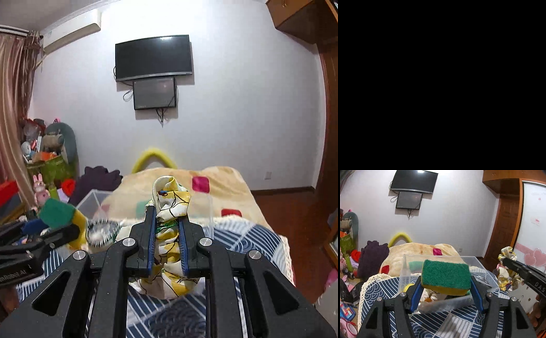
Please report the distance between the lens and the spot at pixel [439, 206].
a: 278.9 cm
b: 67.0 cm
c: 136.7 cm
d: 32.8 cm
c
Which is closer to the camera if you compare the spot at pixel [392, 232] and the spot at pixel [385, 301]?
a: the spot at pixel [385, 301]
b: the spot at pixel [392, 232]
a
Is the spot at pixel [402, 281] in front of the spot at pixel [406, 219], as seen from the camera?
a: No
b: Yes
b
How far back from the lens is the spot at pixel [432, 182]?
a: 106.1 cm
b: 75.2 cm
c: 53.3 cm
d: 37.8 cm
a
